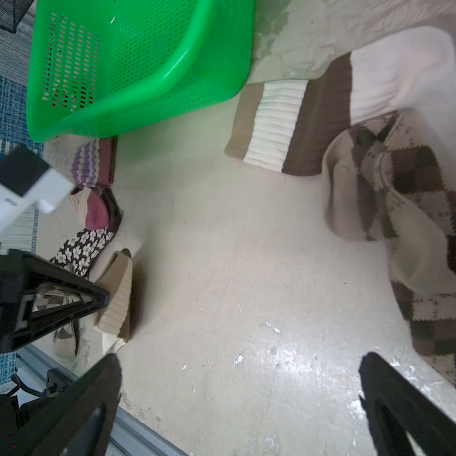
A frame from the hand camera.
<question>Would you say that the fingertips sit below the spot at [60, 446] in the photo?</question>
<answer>no</answer>
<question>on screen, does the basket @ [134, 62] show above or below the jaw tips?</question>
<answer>above</answer>
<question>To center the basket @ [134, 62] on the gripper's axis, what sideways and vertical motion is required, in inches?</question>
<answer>left by 6.5, then up by 4.8</answer>
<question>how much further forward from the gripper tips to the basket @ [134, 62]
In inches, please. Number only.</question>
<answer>15.4</answer>
